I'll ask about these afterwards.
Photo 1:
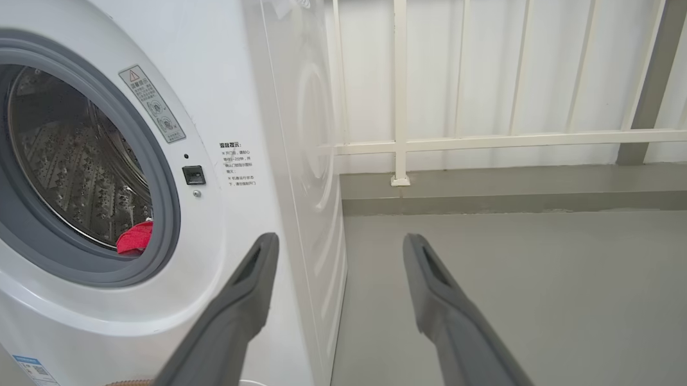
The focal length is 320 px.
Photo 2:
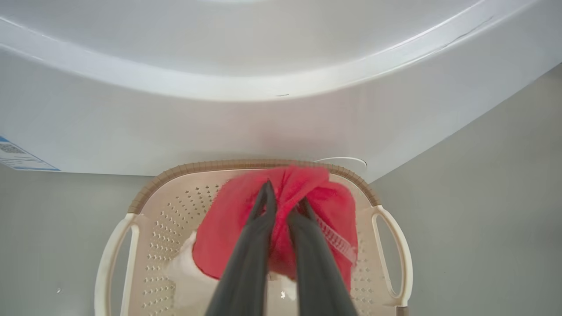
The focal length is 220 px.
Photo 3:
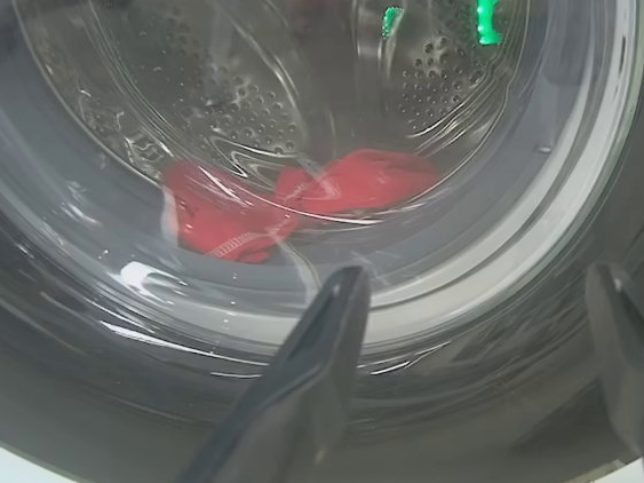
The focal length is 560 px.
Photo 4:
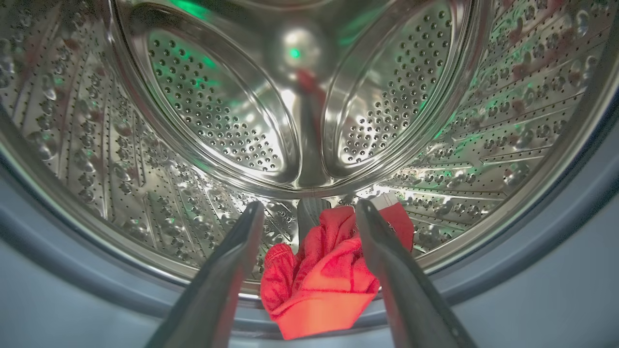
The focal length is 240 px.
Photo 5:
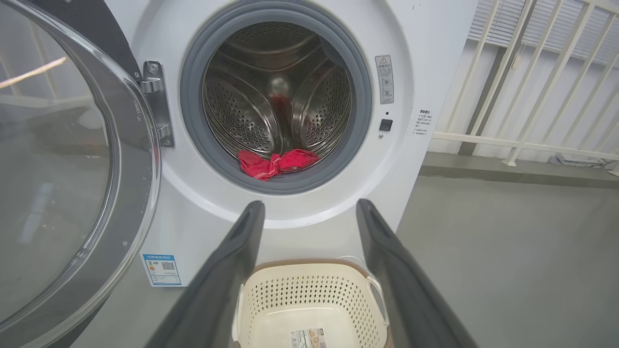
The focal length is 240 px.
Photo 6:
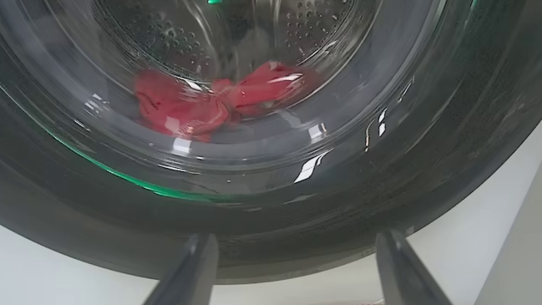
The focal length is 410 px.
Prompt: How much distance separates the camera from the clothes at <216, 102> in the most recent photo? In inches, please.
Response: Around 15.1 inches.

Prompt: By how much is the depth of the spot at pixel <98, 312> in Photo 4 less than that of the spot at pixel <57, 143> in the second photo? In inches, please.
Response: 4.6 inches.

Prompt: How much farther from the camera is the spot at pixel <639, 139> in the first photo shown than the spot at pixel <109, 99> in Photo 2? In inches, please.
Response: 38.0 inches.

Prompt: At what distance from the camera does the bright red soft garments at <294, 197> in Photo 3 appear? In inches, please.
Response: Around 14.9 inches.

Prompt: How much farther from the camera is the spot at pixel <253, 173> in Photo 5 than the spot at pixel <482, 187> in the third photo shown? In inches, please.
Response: 6.2 inches.

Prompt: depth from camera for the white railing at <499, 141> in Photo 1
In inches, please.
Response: Around 47.7 inches.

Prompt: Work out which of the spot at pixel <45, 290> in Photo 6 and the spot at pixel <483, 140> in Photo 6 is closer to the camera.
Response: The spot at pixel <483, 140> in Photo 6.

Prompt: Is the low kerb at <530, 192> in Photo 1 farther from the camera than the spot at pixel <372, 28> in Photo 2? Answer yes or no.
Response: Yes.

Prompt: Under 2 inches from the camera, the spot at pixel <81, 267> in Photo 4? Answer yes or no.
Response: No.

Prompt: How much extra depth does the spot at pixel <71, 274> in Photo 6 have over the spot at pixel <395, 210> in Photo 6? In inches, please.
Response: Around 2.5 inches.

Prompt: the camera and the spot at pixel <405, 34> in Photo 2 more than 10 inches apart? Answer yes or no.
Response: No.

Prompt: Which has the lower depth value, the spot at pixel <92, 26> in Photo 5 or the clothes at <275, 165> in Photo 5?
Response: The spot at pixel <92, 26> in Photo 5.

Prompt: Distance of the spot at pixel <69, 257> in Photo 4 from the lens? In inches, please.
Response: Around 5.7 inches.

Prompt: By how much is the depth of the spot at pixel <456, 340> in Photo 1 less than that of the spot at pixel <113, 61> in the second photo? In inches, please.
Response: 3.8 inches.

